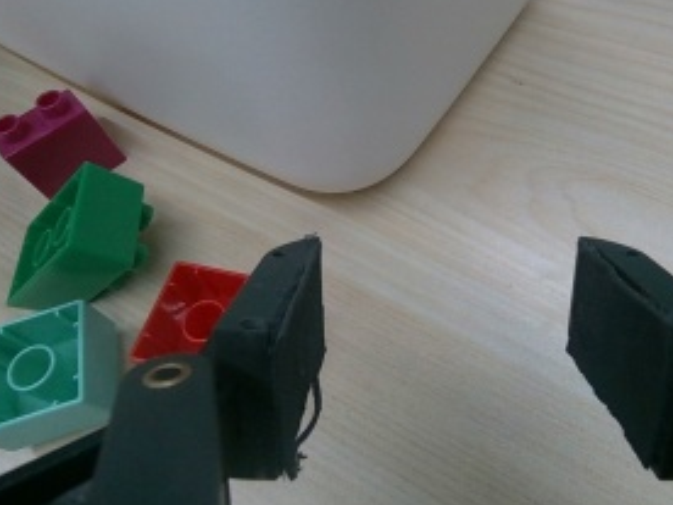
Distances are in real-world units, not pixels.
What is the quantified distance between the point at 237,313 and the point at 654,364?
58mm

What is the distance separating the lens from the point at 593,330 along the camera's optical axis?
0.088m

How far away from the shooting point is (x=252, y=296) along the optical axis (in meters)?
0.081

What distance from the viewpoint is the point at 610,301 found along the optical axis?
0.081 meters

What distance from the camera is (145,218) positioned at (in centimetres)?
18.9

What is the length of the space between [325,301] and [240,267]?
0.034 metres

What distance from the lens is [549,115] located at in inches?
7.84

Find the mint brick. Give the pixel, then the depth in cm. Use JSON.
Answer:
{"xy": [37, 376], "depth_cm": 16.3}

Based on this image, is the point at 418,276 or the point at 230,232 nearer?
the point at 418,276

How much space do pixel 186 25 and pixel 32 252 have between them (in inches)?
3.95

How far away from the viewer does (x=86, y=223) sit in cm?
16.6

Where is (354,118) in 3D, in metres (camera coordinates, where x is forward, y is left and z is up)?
(0.153, -0.006, 0.039)

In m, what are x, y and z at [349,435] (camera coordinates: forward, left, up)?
(0.154, -0.004, -0.052)

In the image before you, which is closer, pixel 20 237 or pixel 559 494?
pixel 559 494

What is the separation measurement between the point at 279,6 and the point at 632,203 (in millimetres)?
134

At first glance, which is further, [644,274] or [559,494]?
[559,494]

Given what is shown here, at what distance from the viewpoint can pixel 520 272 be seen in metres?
0.169

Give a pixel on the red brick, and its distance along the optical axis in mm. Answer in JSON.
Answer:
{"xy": [188, 308], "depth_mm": 166}

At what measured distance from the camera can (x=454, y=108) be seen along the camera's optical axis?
20.9 cm
